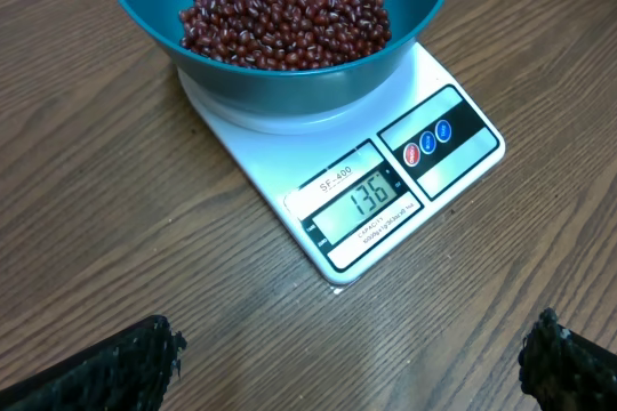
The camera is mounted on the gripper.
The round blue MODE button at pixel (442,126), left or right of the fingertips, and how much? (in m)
0.057 m right

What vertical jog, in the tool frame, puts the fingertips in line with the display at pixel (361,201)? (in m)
0.024 m down

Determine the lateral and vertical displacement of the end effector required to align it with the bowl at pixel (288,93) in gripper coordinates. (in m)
0.031 m left; 0.044 m up

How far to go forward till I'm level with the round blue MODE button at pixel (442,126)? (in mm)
174 mm

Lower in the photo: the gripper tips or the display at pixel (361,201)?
the gripper tips

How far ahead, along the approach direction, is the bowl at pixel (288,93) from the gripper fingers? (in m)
0.104 m

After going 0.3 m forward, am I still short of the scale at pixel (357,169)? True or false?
false

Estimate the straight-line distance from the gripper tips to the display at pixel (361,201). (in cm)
13.5 cm

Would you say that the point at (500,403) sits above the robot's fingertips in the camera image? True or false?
false

